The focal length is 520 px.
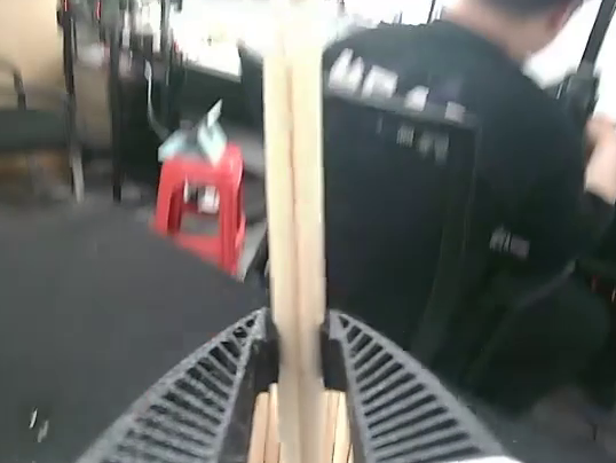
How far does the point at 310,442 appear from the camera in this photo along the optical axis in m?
0.135

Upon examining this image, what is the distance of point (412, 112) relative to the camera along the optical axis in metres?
0.583

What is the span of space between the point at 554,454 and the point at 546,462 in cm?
1.2

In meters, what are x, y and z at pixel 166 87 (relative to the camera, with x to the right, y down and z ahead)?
(-0.422, -0.429, 1.573)

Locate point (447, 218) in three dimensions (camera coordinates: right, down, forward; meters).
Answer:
(0.166, -0.016, 0.617)

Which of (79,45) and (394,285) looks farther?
(79,45)

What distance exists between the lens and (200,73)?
150.3 cm

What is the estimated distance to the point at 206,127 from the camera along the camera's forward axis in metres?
1.346

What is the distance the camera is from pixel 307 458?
13.6 centimetres

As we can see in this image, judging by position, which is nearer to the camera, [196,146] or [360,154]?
[360,154]

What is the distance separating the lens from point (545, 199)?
0.622m

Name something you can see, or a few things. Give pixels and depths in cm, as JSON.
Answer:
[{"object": "held chopsticks", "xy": [297, 138], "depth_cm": 11.6}]

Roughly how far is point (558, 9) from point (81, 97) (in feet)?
4.893

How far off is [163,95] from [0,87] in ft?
1.638

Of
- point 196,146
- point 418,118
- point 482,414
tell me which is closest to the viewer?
point 482,414

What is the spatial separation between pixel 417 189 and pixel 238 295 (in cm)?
25.3

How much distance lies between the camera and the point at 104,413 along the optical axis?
37.5cm

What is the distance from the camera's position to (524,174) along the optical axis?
1.977 ft
